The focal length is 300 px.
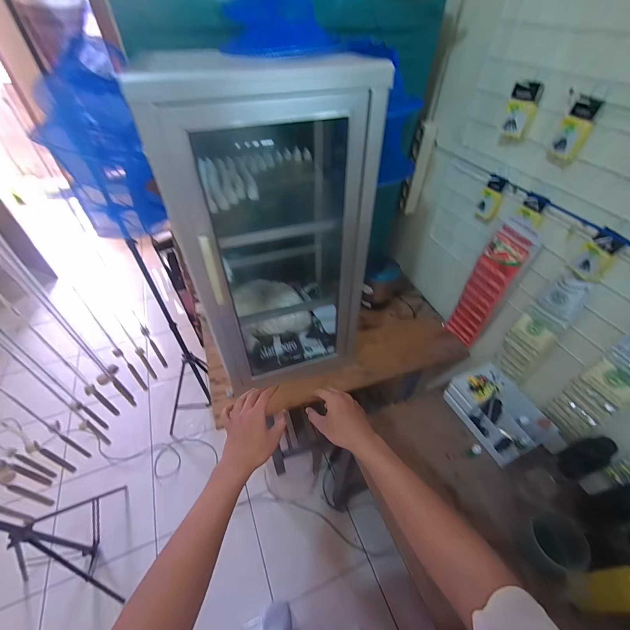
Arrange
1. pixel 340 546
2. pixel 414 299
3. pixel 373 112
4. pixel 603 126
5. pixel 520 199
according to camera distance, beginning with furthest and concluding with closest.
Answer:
1. pixel 340 546
2. pixel 414 299
3. pixel 520 199
4. pixel 603 126
5. pixel 373 112

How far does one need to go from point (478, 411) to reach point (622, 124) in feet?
2.242

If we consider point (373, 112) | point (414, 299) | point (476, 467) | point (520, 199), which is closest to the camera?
point (373, 112)

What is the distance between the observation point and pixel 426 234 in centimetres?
101.7

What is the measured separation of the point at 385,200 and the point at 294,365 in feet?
2.012

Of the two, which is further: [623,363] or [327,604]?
[327,604]

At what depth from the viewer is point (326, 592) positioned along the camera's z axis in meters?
1.170

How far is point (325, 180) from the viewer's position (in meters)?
0.774

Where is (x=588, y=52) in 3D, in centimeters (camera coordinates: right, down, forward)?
(48.1, -46.1, 53.6)

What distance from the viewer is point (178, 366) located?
134.4 centimetres

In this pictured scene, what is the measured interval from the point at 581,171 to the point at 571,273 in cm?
19.5

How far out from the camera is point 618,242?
550 mm

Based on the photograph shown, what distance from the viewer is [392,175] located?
753 millimetres

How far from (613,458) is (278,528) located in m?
1.185

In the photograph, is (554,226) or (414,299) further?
(414,299)

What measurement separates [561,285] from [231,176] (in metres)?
0.718

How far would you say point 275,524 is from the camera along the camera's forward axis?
1304 mm

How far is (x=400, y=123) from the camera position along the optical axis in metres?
0.677

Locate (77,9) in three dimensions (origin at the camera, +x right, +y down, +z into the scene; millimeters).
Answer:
(-1316, -1692, 1687)

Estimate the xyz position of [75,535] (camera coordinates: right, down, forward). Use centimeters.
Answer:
(-90.0, 83.0, 114.5)

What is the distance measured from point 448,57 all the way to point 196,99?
72.9cm

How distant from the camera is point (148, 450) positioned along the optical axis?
4.873 feet

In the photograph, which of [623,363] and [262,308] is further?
[262,308]
